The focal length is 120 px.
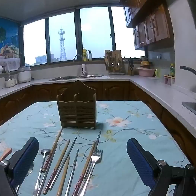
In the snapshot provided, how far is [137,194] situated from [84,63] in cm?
199.2

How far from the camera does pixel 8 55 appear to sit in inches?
65.56

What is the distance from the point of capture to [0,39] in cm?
137.0

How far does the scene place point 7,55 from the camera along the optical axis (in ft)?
5.335

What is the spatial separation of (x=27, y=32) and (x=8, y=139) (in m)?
2.552

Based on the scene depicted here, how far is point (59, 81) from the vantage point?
60.11 inches

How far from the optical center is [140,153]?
8.7cm

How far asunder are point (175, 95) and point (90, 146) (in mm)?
711

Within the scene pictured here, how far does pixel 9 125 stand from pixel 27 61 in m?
2.195

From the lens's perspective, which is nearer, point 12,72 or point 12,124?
point 12,124

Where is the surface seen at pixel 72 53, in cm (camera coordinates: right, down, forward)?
(-47.2, -85.4, 209.4)

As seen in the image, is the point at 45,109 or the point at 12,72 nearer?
the point at 45,109

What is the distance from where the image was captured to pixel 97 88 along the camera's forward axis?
1544 mm

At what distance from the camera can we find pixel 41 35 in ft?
6.485

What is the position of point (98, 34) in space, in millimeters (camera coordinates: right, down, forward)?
(51, -1205, 1979)

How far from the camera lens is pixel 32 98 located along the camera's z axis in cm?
156.6

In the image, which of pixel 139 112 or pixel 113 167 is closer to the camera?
pixel 113 167
